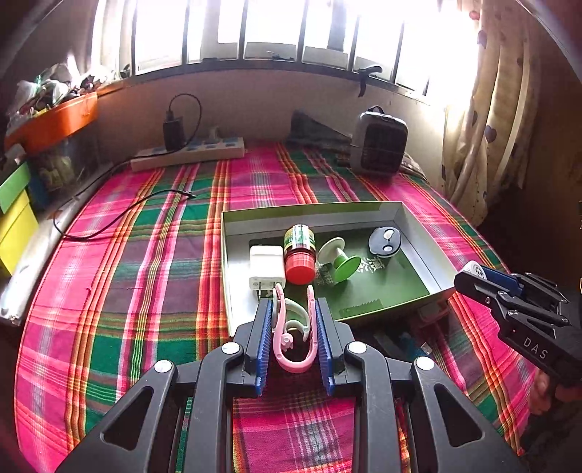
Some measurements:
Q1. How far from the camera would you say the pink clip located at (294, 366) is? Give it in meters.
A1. 0.101 meters

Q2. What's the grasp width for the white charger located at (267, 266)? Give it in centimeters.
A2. 3.1 centimeters

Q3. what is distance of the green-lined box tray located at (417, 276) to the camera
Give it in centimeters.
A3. 23.8 centimeters

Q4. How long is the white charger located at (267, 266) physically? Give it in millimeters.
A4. 44 millimeters

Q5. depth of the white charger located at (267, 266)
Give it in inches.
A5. 8.0 inches

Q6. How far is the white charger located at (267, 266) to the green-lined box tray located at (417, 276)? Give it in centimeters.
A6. 17.8 centimeters

